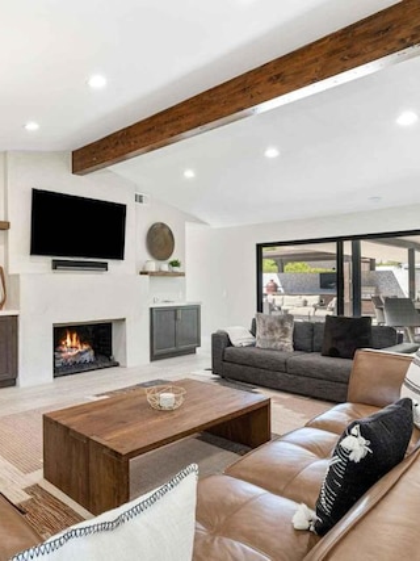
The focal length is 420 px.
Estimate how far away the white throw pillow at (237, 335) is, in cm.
521.5
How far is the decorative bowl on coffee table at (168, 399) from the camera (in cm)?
271.4
